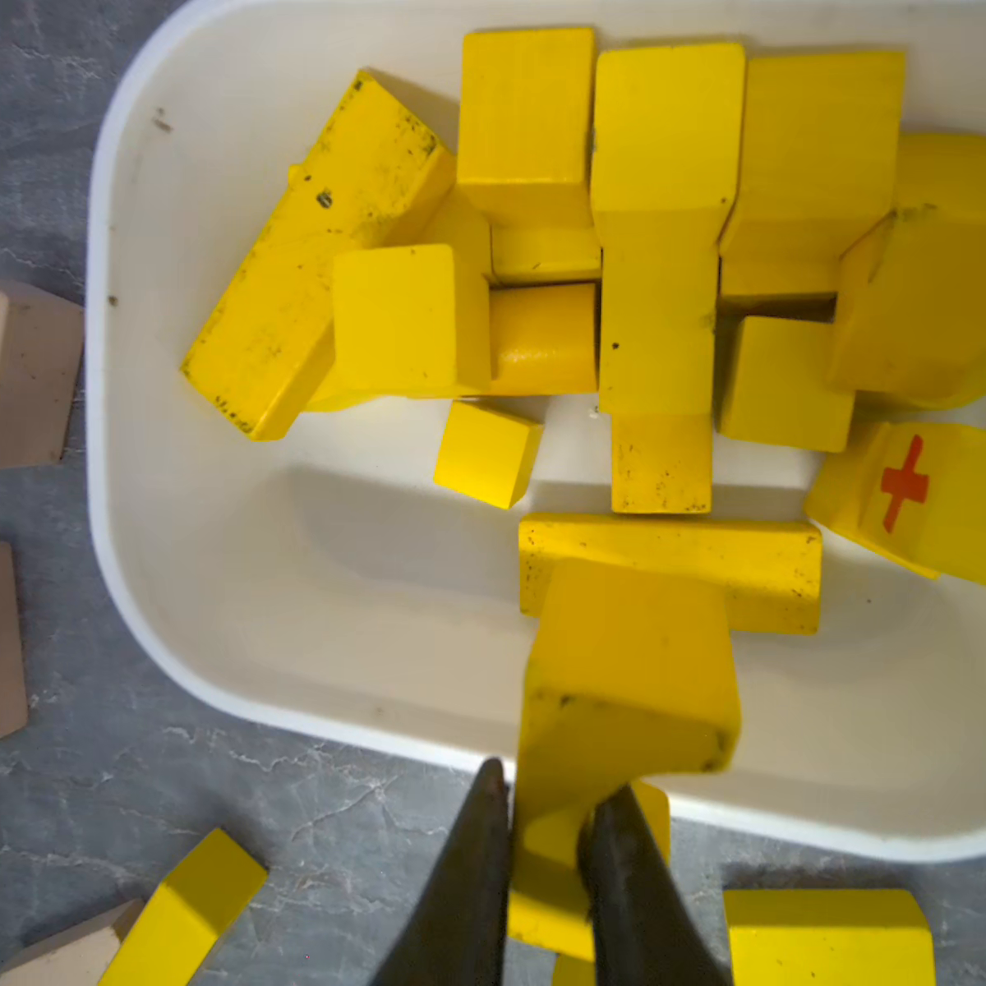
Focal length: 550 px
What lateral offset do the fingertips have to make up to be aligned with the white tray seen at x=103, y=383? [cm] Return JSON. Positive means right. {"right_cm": -11}
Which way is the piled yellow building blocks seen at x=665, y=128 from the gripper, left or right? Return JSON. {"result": "right"}
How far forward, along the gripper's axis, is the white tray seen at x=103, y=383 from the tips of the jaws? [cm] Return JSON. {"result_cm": 7}
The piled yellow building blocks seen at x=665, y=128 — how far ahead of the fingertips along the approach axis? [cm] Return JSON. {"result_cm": 7}
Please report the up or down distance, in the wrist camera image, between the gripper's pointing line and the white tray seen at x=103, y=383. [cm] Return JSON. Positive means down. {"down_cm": -5}
